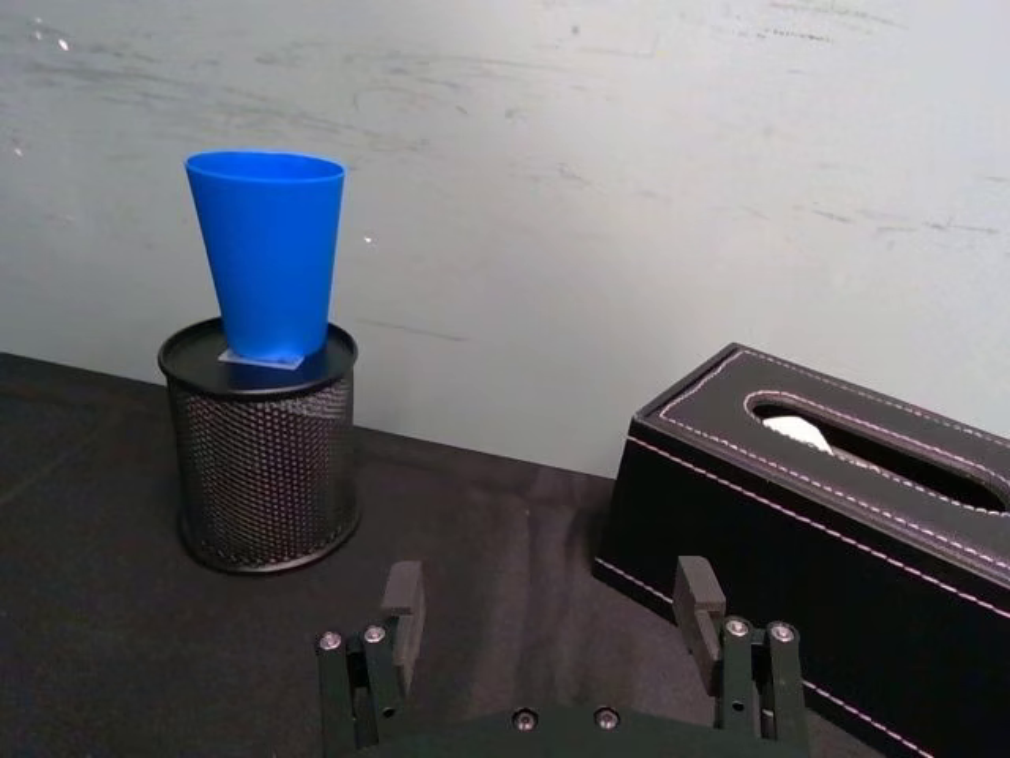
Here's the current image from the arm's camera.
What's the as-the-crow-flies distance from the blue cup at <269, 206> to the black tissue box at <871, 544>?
approx. 254 mm
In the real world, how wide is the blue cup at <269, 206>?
approx. 50 mm
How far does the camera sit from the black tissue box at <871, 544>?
approx. 220 mm
